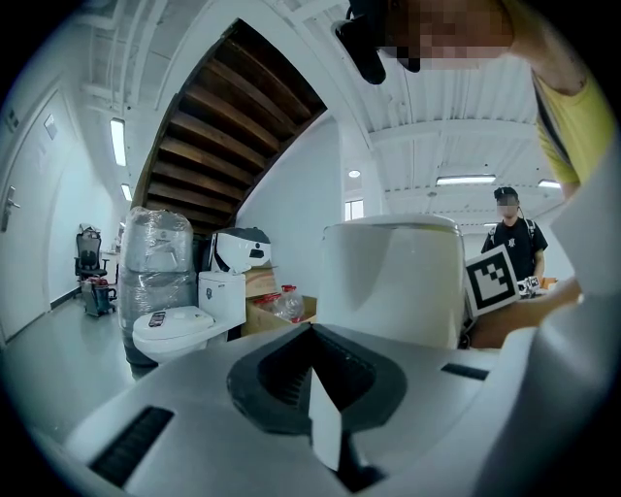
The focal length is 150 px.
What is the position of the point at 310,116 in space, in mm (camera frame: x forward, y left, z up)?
(1344, -11, 1528)

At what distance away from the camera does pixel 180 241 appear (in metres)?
0.89

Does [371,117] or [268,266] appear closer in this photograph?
[268,266]

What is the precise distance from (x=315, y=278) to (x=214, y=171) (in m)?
1.72

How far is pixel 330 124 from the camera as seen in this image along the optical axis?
1414 millimetres

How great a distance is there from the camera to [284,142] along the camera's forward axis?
5.094 feet

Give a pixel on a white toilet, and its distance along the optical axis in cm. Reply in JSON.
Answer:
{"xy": [183, 320], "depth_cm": 58.1}

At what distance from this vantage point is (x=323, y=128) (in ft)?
4.79

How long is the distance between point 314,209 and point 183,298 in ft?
4.48

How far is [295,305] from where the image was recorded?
1.24m

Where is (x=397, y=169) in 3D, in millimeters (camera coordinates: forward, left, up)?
(2376, -1682, 1551)

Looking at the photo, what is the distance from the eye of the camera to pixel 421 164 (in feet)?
6.81

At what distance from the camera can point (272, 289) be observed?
3.827 ft

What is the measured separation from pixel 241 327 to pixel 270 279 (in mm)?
464

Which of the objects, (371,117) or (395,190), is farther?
(395,190)

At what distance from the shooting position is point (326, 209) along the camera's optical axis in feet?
4.41

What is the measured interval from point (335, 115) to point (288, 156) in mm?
768
